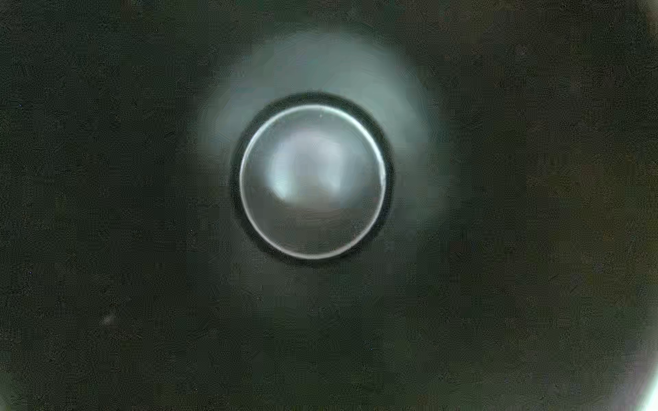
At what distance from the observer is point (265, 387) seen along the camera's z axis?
2.40 inches

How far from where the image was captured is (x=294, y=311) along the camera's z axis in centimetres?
11.6

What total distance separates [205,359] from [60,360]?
44 millimetres

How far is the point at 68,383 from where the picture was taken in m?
0.070

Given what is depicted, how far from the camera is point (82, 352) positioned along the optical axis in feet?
0.240

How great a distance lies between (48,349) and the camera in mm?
67

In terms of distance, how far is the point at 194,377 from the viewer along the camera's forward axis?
0.094m

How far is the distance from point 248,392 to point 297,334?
51 mm

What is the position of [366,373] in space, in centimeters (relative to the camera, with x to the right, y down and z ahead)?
(1.3, 4.6, 6.5)

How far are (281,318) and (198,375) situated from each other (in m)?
0.038

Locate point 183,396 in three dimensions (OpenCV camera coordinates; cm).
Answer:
(-5.5, 7.5, 9.3)

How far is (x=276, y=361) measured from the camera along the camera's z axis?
6.9 cm

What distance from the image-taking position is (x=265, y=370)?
6.6 centimetres

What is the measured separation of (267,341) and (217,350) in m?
0.021

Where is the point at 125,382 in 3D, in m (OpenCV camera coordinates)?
(-0.069, 0.062, 0.082)

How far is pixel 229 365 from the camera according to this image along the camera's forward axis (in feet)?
0.322
